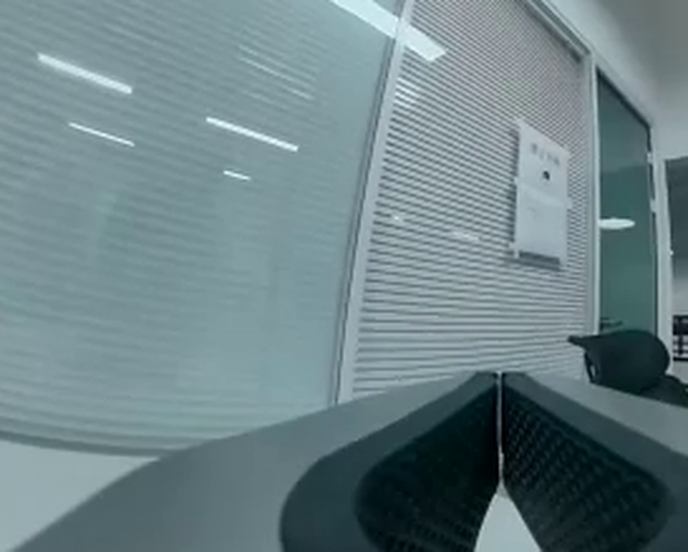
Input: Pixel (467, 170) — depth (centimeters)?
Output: From where the picture was taken, pixel (467, 170) is about 102.2 cm away.
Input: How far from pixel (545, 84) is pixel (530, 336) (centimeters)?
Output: The vector from pixel (530, 336) to pixel (545, 84) has a length of 98.1 cm.
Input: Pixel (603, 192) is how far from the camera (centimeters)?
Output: In this image, the depth of pixel (603, 192) is roughly 145.5 cm.
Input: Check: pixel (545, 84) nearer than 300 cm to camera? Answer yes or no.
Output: yes
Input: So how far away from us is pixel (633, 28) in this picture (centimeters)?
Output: Along the camera's viewing axis, pixel (633, 28) is 167.7 cm out.
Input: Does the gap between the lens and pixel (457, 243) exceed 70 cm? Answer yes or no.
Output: yes
